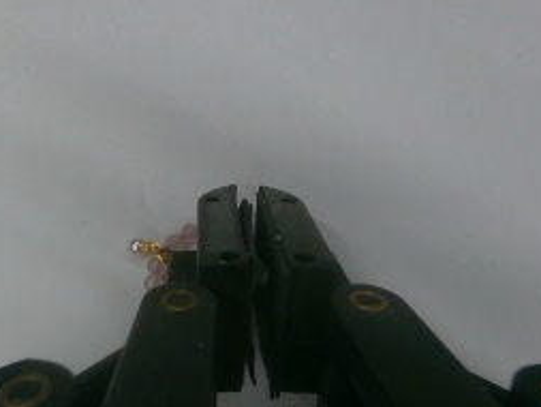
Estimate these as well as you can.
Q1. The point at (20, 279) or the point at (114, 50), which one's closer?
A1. point at (20, 279)

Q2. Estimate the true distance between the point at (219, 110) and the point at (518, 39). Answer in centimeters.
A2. 9.7

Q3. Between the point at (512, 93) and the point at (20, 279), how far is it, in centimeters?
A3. 14.6

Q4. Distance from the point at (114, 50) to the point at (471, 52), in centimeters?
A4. 10.9

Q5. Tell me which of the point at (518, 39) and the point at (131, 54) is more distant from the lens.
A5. point at (518, 39)

